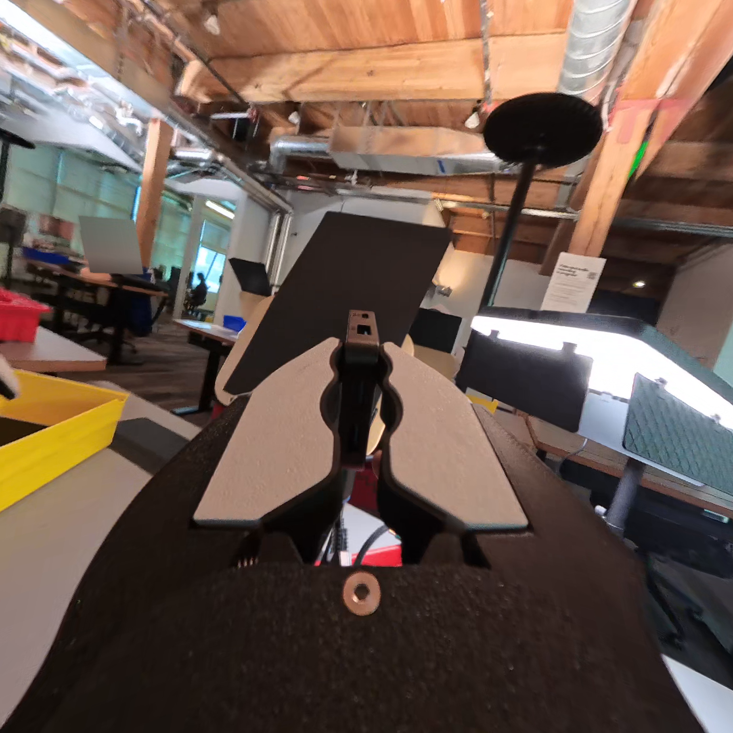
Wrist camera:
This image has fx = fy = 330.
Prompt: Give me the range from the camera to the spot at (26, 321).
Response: 0.871 meters

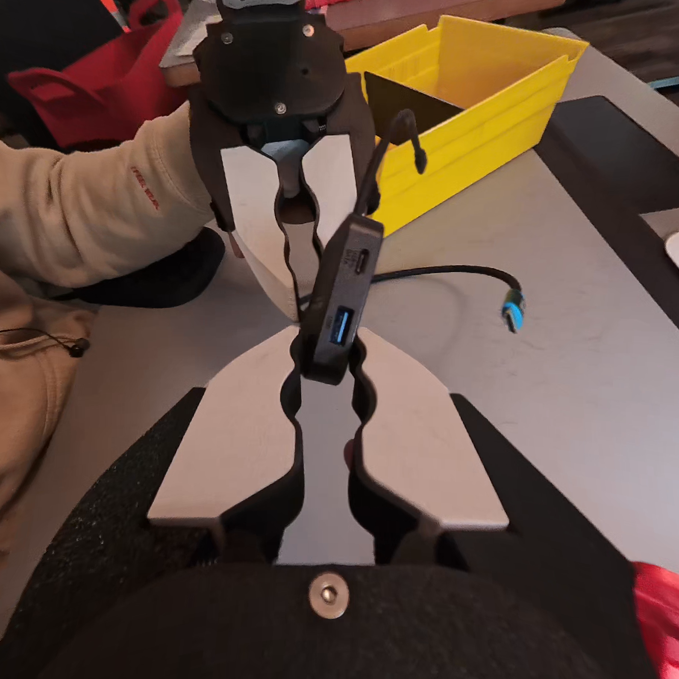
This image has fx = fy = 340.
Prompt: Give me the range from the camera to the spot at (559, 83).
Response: 0.404 meters

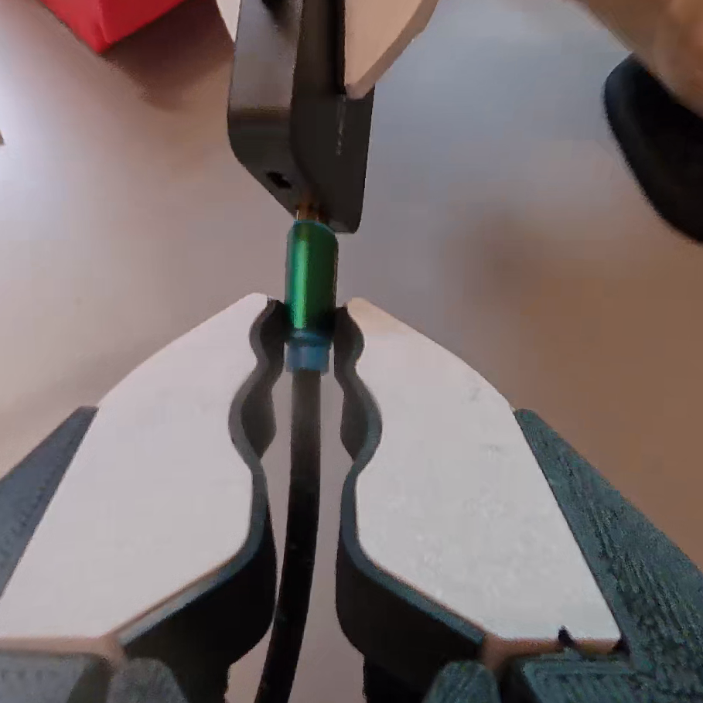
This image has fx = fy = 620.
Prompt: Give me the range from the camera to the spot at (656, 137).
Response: 0.340 meters

